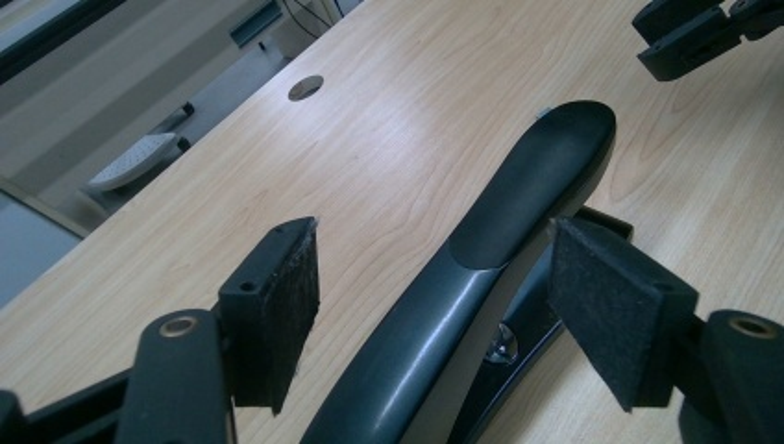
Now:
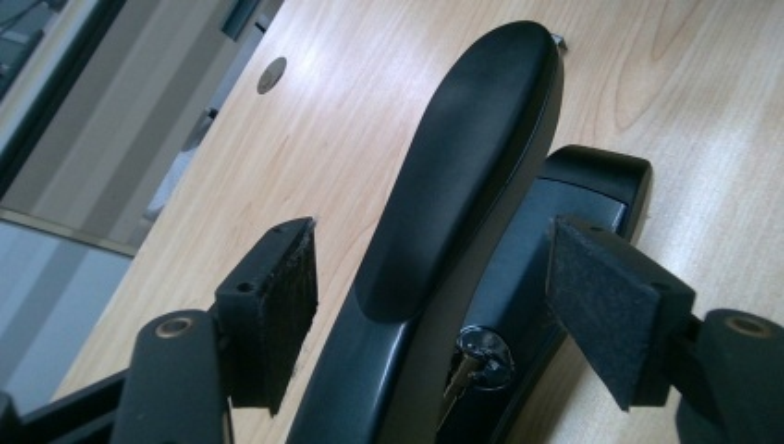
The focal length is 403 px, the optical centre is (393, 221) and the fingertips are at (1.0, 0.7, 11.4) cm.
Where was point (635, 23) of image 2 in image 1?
[631, 131]
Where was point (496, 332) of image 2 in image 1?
[506, 326]
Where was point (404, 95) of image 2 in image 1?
[438, 135]
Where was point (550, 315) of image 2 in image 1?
[551, 315]
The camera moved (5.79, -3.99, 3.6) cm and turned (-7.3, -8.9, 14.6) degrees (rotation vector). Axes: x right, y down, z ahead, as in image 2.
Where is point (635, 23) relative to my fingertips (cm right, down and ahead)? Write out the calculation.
Same point in image 1: (631, 131)
Lens distortion: small
With the camera's turn undone = (631, 131) rotated by (7.3, 8.9, -14.6) degrees = (695, -15)
Shift in x = 695 - 635 = 60 px
Pixels from centre = 695 - 393 = 302 px
Depth = (focal length * move right - pixels from centre * move ahead) / shift = (403 * 5.79 - 302 * 3.6) / 60 = (2333.37 - 1087.2) / 60 = 1246.17 / 60 = 20.8 cm
Right of the camera ≈ 12.7 cm
Down from the camera ≈ -10.3 cm
Offset = (right, down, depth) - fingertips = (12.7, -10.3, 20.8) - (1.0, 0.7, 11.4) = (11.7, -11.0, 9.4) cm
Between the fingers? no
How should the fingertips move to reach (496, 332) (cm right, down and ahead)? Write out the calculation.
Same point in image 1: (506, 326)
Lens distortion: small
With the camera's turn undone = (506, 326) rotated by (7.3, 8.9, -14.6) degrees = (591, 237)
Shift in x = 591 - 496 = 95 px
Pixels from centre = 591 - 393 = 198 px
Depth = (focal length * move right - pixels from centre * move ahead) / shift = (403 * 5.79 - 198 * 3.6) / 95 = (2333.37 - 712.8) / 95 = 1620.57 / 95 = 17.1 cm
Right of the camera = (x - centre x) * depth / focal length = (496 - 393) * 17.1 / 403 = 4.4 cm
Down from the camera = (y - centre y) * depth / focal length = (332 - 221) * 17.1 / 403 = 4.7 cm
Offset = (right, down, depth) - fingertips = (4.4, 4.7, 17.1) - (1.0, 0.7, 11.4) = (3.4, 4.0, 5.7) cm
Between the fingers? no
